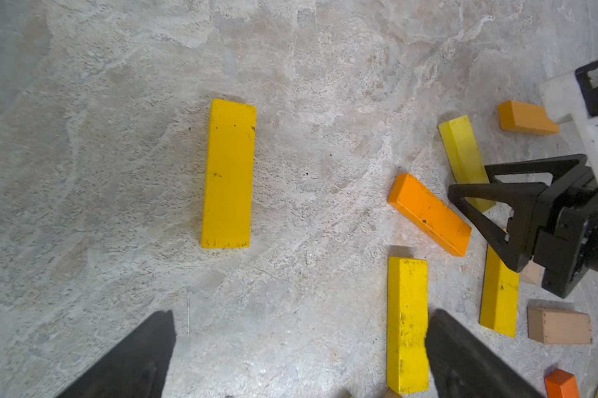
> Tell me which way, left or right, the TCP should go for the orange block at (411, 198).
Going by the photo, right.
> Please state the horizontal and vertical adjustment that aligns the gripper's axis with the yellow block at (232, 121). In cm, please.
Move the gripper 4.4 cm left and 2.9 cm up.
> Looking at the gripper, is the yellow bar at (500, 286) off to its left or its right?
Confirmed: right.
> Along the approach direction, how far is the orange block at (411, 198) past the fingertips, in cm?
The orange block at (411, 198): 12.8 cm.
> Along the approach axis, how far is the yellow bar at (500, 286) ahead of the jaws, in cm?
11.5 cm in the pointing direction.
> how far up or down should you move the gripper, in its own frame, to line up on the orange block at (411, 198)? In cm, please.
For the arm to point straight at the orange block at (411, 198), its up/down shift in the gripper frame is 4.0 cm down.
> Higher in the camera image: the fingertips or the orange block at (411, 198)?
In the camera image, the orange block at (411, 198) appears higher than the fingertips.
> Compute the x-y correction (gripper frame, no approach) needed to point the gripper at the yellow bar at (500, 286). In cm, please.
Aligning the claw with the yellow bar at (500, 286) in the gripper's own frame takes 18.3 cm right and 12.1 cm down.
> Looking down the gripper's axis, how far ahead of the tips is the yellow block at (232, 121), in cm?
Still 11.0 cm.
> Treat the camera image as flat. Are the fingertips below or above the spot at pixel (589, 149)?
The fingertips appear below the spot at pixel (589, 149) in the camera image.
